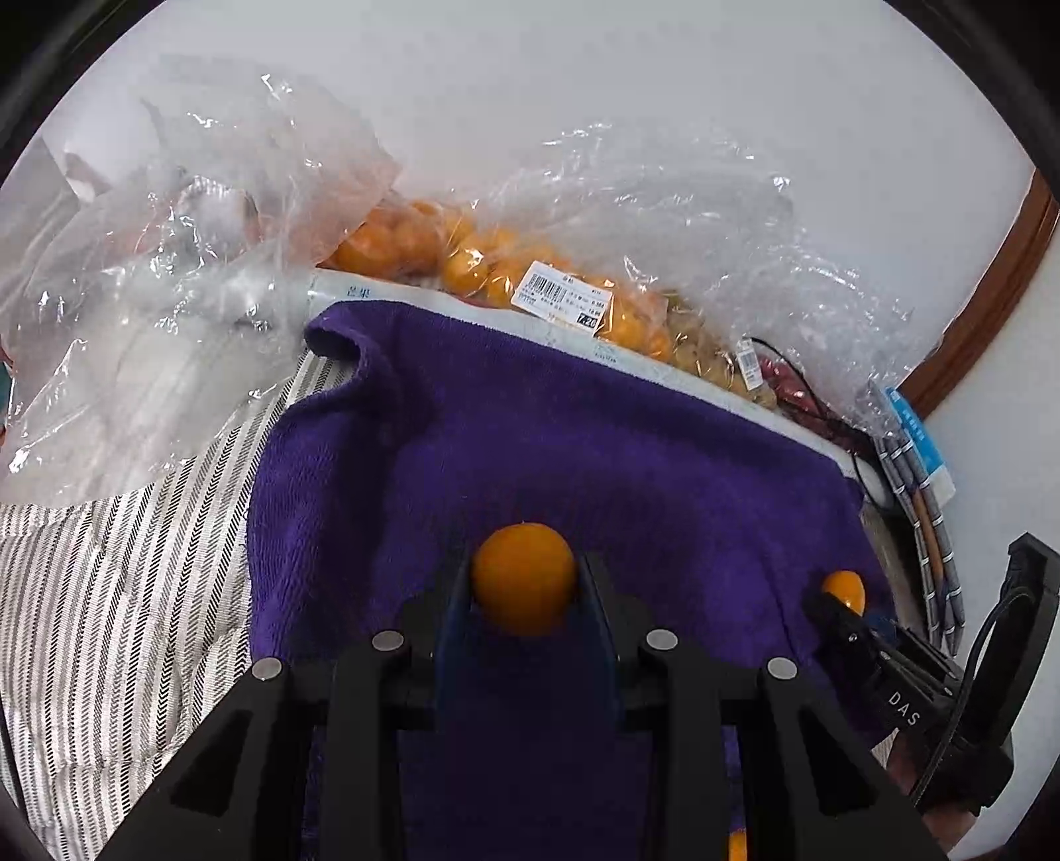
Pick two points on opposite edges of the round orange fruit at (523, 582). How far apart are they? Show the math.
True size: about 3.4 cm
Opposite edges: (523, 522), (523, 636)
Size in pixels = 636 - 522 = 114 px
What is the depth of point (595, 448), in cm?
20.4
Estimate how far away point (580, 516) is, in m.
0.177
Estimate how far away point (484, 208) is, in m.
0.253
